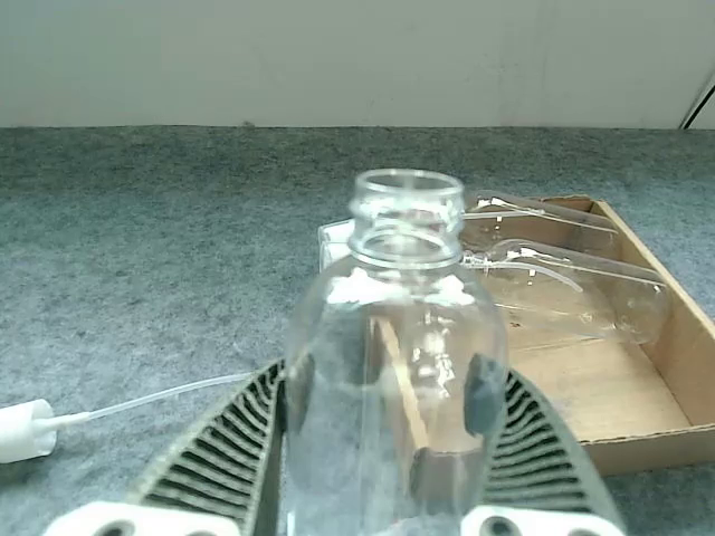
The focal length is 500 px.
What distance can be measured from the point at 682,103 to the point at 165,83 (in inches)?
18.57

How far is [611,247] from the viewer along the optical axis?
0.959ft

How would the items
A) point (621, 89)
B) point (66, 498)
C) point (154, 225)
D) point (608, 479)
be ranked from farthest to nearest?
1. point (621, 89)
2. point (154, 225)
3. point (608, 479)
4. point (66, 498)

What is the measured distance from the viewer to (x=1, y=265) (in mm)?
299

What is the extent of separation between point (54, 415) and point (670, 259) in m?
0.371

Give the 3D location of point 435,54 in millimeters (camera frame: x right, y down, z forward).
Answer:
(55, -182, 427)

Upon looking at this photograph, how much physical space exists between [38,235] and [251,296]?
15.0 centimetres

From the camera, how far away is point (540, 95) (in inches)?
18.19

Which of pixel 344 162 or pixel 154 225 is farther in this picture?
pixel 344 162

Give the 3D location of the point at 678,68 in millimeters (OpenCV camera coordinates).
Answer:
(280, -182, 459)

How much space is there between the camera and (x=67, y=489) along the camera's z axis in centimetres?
20.4

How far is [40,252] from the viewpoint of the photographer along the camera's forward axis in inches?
12.17

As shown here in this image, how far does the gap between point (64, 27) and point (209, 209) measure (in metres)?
0.189

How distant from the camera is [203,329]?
10.70 inches

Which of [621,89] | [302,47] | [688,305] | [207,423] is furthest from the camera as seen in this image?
[621,89]

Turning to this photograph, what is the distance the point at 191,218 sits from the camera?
346mm

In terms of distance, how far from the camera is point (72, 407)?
23.2 centimetres

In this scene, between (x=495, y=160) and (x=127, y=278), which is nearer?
(x=127, y=278)

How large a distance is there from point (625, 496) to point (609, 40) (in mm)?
379

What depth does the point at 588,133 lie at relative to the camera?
47.9 cm

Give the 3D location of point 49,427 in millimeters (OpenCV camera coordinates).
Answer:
(-136, 67, 213)

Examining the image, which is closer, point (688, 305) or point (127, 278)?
point (688, 305)

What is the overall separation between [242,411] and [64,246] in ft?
0.881
